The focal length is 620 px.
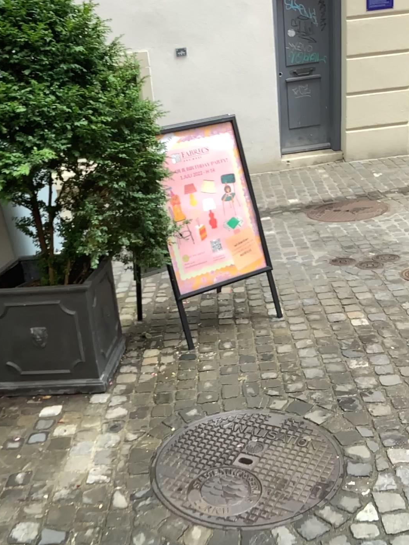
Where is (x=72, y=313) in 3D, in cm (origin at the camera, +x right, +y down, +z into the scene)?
(-61, 19, 283)

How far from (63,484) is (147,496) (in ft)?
1.11

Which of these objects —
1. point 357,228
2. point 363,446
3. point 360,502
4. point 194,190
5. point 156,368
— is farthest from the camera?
point 357,228

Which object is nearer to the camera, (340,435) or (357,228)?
(340,435)

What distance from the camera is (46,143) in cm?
250

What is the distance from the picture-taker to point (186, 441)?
2.50m

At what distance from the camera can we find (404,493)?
2.06 m

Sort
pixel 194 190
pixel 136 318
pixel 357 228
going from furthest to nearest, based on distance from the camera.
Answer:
pixel 357 228, pixel 136 318, pixel 194 190

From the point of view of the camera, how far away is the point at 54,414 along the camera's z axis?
9.09ft

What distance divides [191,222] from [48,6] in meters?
1.25

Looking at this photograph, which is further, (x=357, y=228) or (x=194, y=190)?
(x=357, y=228)

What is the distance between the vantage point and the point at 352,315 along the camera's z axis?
3424mm

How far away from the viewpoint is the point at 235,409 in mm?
2682

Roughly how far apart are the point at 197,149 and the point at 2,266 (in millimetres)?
1266

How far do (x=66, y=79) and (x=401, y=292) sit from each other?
2.22 meters

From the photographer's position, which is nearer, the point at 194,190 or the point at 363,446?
the point at 363,446

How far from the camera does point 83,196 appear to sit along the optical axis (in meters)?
2.97

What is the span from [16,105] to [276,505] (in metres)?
1.77

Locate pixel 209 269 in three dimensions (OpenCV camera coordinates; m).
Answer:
(0.02, -0.02, 3.32)

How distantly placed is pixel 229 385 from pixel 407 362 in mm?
829

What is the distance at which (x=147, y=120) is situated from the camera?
2.83m

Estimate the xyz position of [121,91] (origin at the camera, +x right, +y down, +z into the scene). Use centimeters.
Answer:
(-36, -79, 273)

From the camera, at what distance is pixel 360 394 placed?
2673 millimetres
